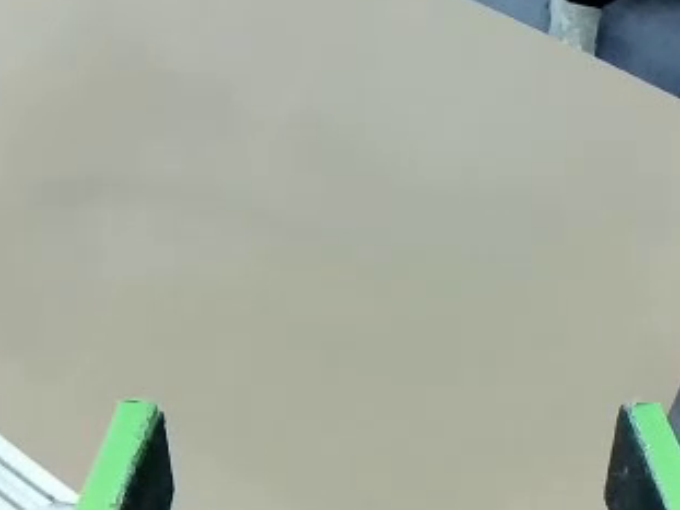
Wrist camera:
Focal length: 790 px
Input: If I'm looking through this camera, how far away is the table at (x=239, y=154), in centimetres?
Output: 72.7 centimetres
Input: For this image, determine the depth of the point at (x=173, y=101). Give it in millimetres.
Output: 749 millimetres
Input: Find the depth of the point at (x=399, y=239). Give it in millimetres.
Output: 694 millimetres
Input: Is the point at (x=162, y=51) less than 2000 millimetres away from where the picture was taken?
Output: yes
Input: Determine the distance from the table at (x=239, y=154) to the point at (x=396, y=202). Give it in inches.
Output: 6.0 inches
